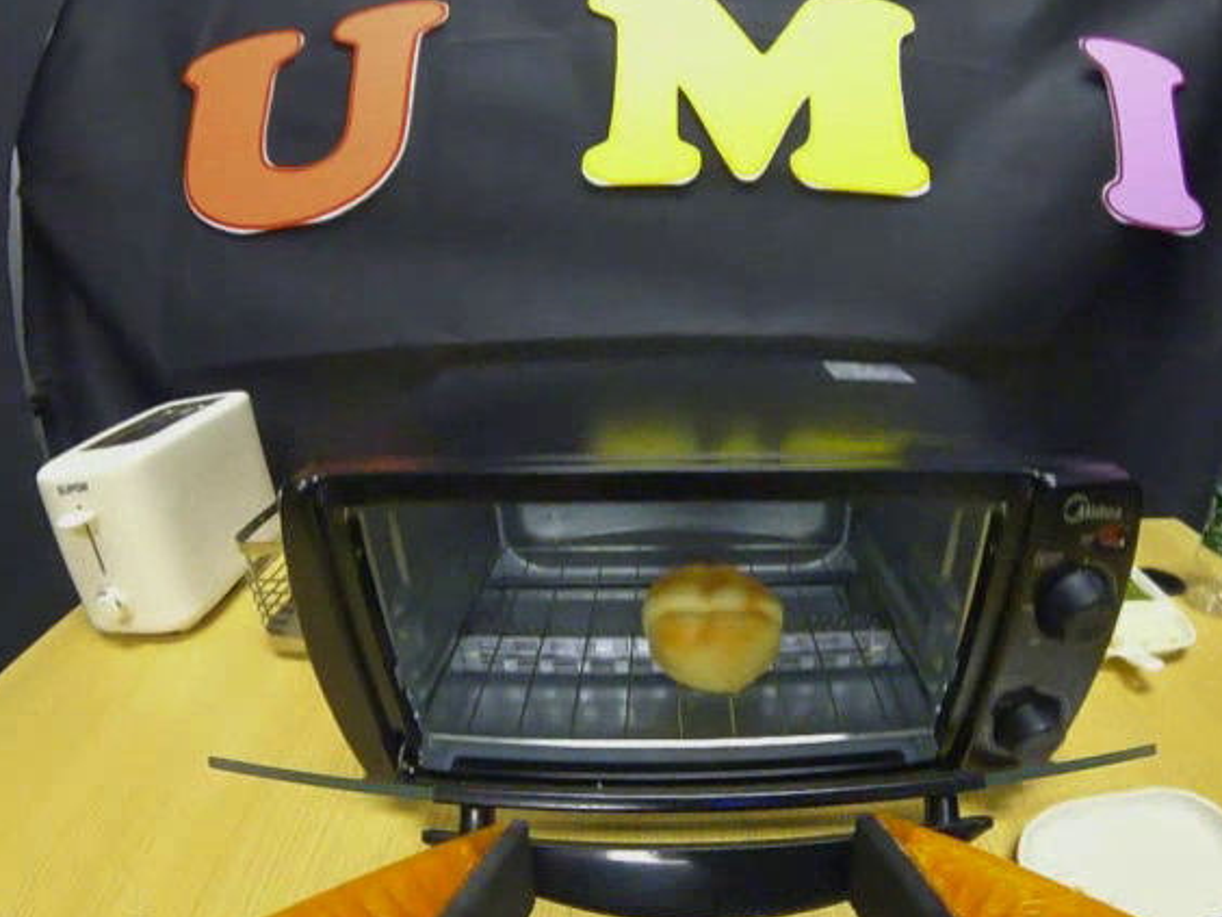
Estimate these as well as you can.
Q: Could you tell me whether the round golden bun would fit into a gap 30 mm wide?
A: no
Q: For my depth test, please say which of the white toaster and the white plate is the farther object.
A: white toaster
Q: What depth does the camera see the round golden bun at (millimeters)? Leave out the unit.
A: 302
